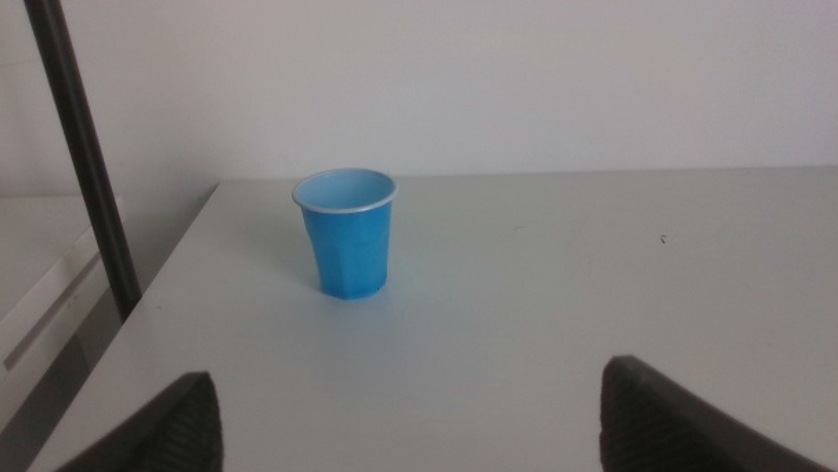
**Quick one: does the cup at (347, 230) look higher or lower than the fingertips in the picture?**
The cup at (347, 230) is higher in the picture.

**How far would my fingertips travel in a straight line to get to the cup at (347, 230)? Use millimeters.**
Around 294 millimeters to the cup at (347, 230).

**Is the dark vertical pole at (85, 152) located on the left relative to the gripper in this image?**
Yep

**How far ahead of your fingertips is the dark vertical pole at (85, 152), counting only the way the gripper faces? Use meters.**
The dark vertical pole at (85, 152) is 0.306 meters ahead.

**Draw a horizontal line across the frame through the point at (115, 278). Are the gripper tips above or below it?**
In the frame, the gripper tips are below the point at (115, 278).

